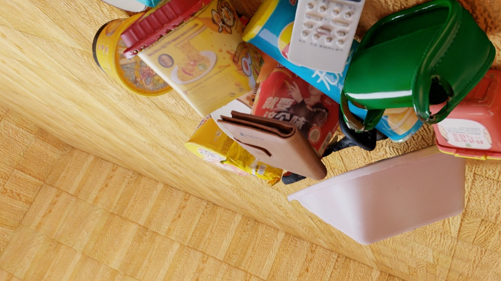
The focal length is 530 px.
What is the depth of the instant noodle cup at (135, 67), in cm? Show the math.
Opposite edges: (114, 19), (146, 96)
Physical span ~ 12.3 cm
Apparent span = sqrt((146 - 114)**2 + (96 - 19)**2) = 83 px
Distance = focal length * physical span / apparent span = 530 * 12.3 / 83 = 78.5 cm
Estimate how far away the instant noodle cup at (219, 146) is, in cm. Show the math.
Opposite edges: (193, 133), (249, 174)
Physical span ~ 13.4 cm
Apparent span = sqrt((249 - 193)**2 + (174 - 133)**2) = 69 px
Distance = focal length * physical span / apparent span = 530 * 13.4 / 69 = 102.9 cm
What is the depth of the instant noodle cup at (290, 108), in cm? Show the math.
Opposite edges: (260, 84), (335, 132)
Physical span ~ 12.1 cm
Apparent span = sqrt((335 - 260)**2 + (132 - 84)**2) = 89 px
Distance = focal length * physical span / apparent span = 530 * 12.1 / 89 = 72.1 cm
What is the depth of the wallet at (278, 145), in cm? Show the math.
Opposite edges: (217, 123), (320, 158)
Physical span ~ 13.5 cm
Apparent span = sqrt((320 - 217)**2 + (158 - 123)**2) = 109 px
Distance = focal length * physical span / apparent span = 530 * 13.5 / 109 = 65.6 cm
